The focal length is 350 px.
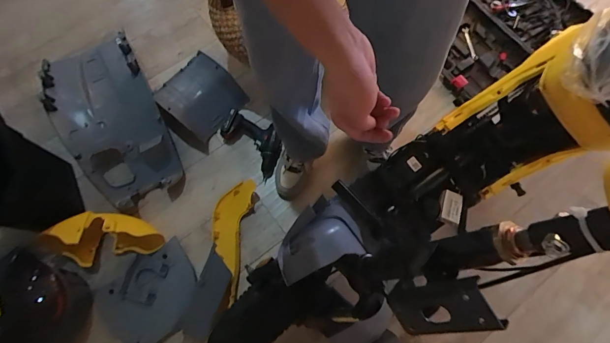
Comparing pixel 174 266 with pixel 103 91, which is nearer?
pixel 174 266

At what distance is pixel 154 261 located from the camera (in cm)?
105.1

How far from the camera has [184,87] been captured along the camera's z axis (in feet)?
4.00

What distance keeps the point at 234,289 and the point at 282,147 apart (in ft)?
1.59

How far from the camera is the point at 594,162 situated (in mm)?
1151

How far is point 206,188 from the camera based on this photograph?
45.69 inches

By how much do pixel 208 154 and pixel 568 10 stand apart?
4.858 feet

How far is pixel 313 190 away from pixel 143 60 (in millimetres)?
802

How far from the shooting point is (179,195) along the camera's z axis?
1.14m

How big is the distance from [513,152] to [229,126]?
2.852ft

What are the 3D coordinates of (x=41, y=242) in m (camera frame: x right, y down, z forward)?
(-0.753, 0.205, 0.987)

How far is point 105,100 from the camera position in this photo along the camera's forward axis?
46.66 inches

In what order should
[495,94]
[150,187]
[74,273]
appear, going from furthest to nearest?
[150,187], [74,273], [495,94]

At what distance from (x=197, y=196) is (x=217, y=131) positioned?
0.24 m

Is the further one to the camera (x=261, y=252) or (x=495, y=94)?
(x=261, y=252)

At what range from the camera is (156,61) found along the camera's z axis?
132.8cm

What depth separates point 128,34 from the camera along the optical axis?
1.30m

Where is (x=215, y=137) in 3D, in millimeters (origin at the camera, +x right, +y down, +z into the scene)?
(-317, -121, 1219)

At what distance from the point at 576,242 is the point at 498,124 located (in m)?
0.79

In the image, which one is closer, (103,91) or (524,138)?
(524,138)

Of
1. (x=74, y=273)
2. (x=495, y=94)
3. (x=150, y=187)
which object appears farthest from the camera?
(x=150, y=187)

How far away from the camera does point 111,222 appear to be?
101.8 cm

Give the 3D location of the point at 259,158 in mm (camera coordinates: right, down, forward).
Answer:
(-158, -45, 1196)
